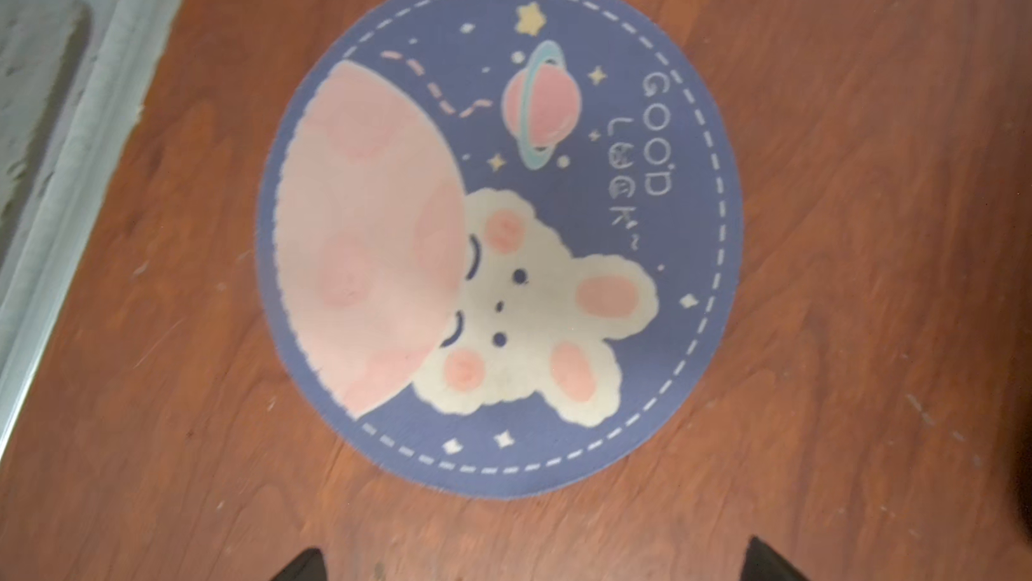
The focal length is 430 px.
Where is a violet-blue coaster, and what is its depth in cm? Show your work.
Pixel: (498, 247)
Opposite edges: (269, 158), (730, 307)
Apparent size = sqrt((730 - 269)^2 + (307 - 158)^2) = 484 px
Actual size: about 18.2 cm
Distance from the camera = focal length * actual size / apparent size = 430 * 18.2 / 484 = 16.2 cm
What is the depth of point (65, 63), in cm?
17.8
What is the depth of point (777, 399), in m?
0.153
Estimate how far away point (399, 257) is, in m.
0.161
